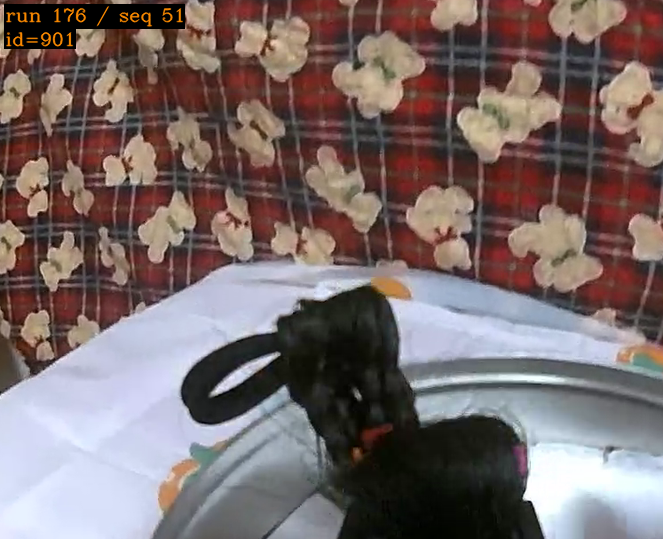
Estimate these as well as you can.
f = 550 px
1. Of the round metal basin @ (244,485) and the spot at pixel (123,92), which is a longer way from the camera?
The spot at pixel (123,92)
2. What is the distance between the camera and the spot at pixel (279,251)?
About 57.5 cm
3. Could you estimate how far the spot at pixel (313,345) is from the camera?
About 11.3 cm
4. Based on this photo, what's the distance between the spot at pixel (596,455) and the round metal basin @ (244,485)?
About 17.6 cm
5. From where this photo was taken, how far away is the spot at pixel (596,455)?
About 23.9 cm
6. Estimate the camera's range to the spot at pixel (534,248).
About 42.0 cm
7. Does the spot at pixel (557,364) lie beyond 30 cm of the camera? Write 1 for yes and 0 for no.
0
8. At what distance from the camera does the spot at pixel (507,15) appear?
About 36.6 cm
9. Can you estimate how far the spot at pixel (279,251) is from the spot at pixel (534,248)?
About 26.8 cm
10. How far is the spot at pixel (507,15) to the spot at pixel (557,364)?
About 27.1 cm
